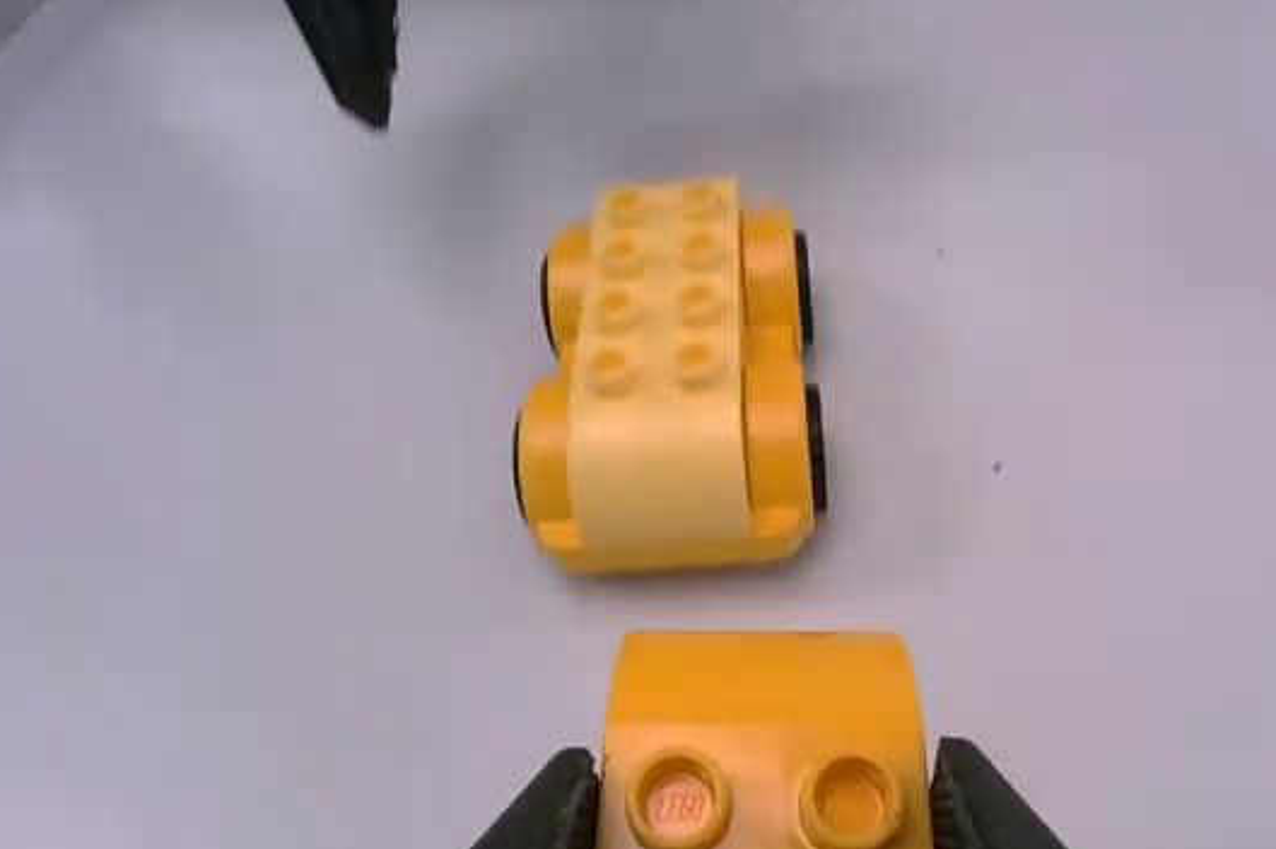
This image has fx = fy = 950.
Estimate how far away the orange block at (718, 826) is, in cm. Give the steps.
Real span ~ 3.0 cm
Endpoints: (599, 826), (929, 826)
Span in pixels = 929 - 599 = 330 px
Depth = focal length * real span / span in pixels = 950 * 3.0 / 330 = 8.6 cm
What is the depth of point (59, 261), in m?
0.277
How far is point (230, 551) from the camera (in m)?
0.206
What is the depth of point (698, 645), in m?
0.099
